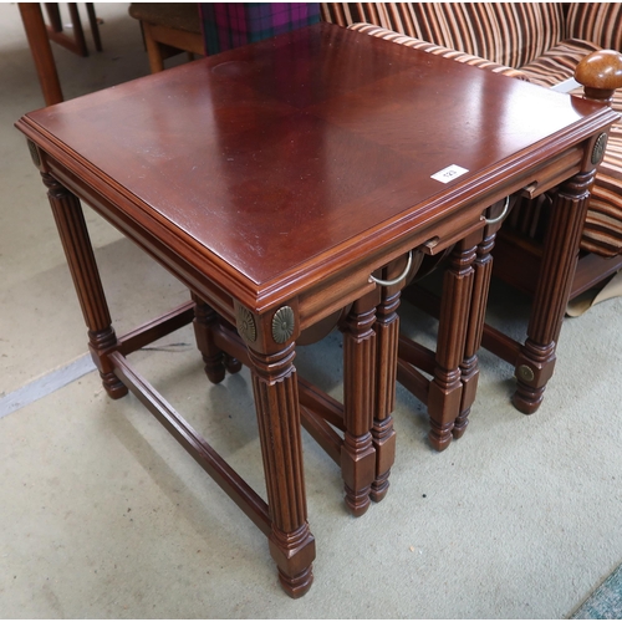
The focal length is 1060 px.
Prompt: Could you tell me the width of the wooden stretcher rail at pixel (194, 444)?
Response: 0.03 m

Prompt: depth from camera for the reeded leg detail at pixel (284, 468)
Response: 1.39 m

Prompt: Tell me the actual length of the round metal medallion at pixel (283, 325).
Response: 0.04 m

